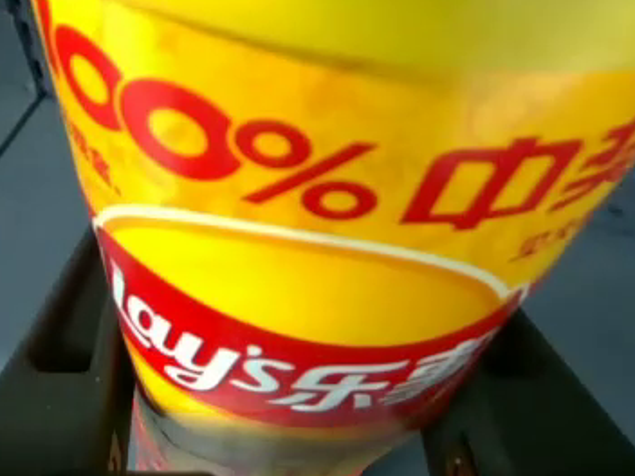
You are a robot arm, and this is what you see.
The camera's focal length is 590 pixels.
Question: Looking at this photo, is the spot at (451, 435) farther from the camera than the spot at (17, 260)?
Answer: no

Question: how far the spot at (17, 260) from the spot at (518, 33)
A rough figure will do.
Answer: Roughly 11 inches.

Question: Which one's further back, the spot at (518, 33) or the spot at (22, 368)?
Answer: It's the spot at (22, 368).

